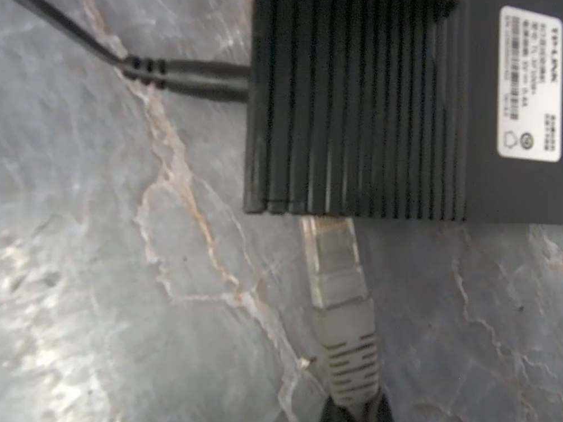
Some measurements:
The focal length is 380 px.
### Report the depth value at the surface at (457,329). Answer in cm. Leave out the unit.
10.8

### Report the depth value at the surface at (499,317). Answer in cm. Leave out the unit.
11.0

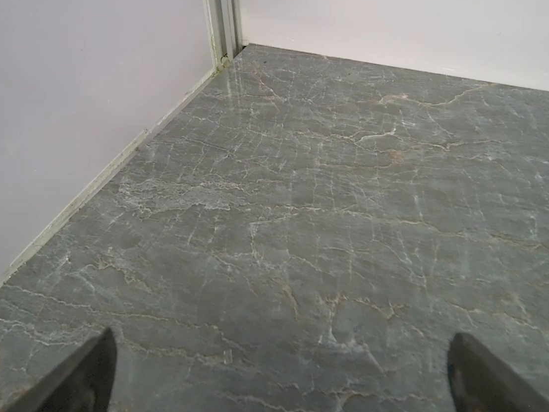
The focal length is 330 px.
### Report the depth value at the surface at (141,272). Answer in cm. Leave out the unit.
22.7

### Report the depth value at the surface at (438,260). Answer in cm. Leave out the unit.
22.6

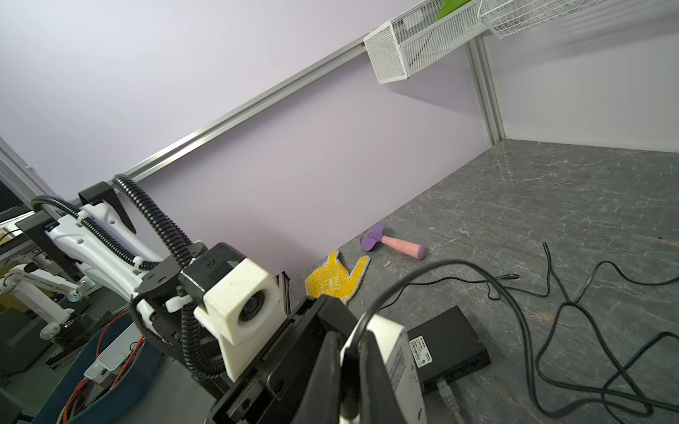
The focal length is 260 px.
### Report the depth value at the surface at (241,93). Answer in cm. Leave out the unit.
56.3

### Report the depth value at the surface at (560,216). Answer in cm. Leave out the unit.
40.8

